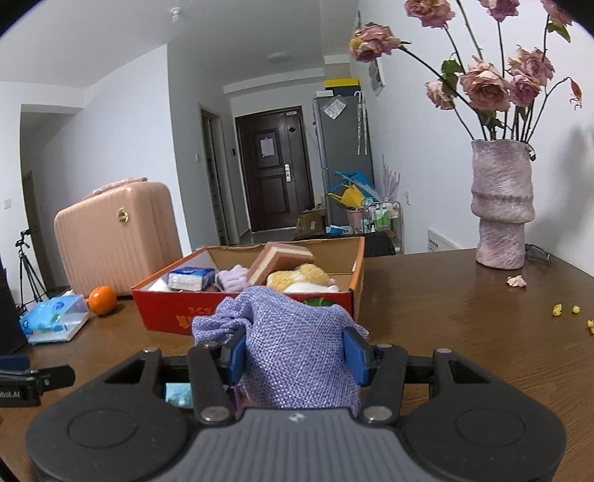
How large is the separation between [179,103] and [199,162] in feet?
2.624

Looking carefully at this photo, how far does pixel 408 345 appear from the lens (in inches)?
11.04

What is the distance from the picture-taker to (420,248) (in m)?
1.570

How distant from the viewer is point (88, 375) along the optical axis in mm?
271

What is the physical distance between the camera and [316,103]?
2578 mm

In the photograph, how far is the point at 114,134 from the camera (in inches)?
91.87

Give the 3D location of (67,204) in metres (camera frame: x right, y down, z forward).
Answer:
(-3.062, -0.840, 2.642)

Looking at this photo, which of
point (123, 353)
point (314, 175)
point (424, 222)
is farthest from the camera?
point (314, 175)

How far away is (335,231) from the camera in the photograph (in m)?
2.894

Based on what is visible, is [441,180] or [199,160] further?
[199,160]

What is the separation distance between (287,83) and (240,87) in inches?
30.74

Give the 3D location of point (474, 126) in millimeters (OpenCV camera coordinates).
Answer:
(610, -489, 718)

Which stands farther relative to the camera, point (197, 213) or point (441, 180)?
point (197, 213)

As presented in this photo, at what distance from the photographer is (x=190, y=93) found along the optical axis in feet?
8.745

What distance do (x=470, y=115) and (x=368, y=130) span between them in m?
2.111

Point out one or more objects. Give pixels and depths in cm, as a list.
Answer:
- red cardboard box (167,310): 35.2 cm
- purple woven drawstring pouch (293,349): 11.9 cm

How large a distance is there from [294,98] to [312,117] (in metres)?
0.465

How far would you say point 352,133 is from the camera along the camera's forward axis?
2665 millimetres
